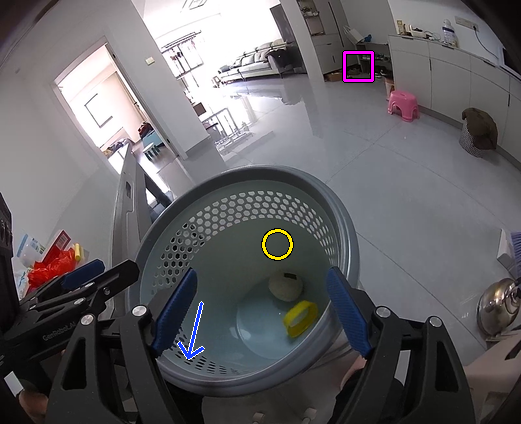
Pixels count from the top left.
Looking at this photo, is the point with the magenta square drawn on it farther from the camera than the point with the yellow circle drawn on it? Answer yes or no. yes
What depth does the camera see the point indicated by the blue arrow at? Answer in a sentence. Its depth is about 0.6 feet.
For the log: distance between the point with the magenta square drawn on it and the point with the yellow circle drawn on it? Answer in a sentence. I get 13.4 feet.
